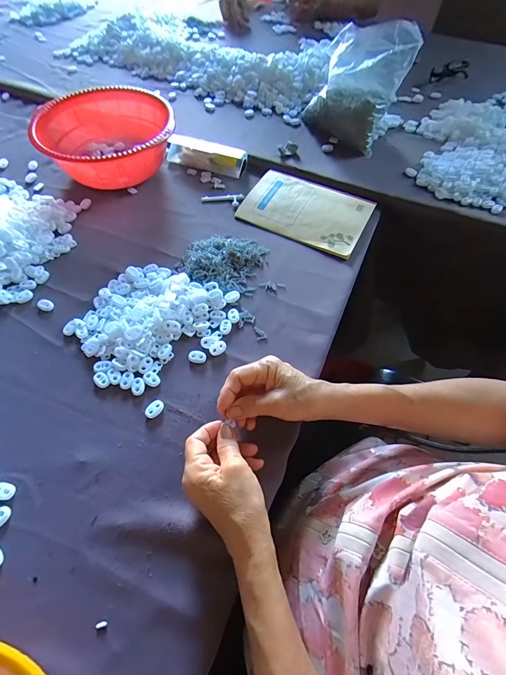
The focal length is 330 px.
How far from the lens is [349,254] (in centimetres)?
51.8

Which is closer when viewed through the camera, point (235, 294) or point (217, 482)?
point (217, 482)

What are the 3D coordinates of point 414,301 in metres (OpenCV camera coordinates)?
(0.384, -0.085, 0.772)

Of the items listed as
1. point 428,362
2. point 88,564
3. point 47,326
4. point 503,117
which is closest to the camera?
point 88,564

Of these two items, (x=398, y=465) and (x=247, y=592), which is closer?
(x=247, y=592)

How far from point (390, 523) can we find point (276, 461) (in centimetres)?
12.5

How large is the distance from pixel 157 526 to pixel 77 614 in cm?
9.0

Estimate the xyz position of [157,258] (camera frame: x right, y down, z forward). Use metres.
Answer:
(-0.153, -0.125, 0.518)

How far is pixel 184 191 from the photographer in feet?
1.977

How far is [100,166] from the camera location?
53.0 cm

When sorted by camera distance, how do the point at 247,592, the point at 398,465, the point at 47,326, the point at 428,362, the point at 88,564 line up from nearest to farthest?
the point at 247,592 < the point at 88,564 < the point at 398,465 < the point at 47,326 < the point at 428,362

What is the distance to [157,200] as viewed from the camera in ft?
1.930

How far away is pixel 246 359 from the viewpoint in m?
0.421

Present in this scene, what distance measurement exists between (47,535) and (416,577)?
0.328m

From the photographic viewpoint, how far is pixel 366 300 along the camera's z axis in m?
0.820

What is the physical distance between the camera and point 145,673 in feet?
0.875

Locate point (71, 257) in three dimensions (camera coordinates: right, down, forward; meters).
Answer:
(-0.287, -0.126, 0.514)

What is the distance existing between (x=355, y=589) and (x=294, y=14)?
144.9 centimetres

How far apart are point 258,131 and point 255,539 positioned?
2.529 feet

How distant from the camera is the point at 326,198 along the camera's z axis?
58.6cm

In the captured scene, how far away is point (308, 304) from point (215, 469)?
0.879 feet

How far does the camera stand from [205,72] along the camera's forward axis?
0.797 m

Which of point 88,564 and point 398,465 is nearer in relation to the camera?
point 88,564
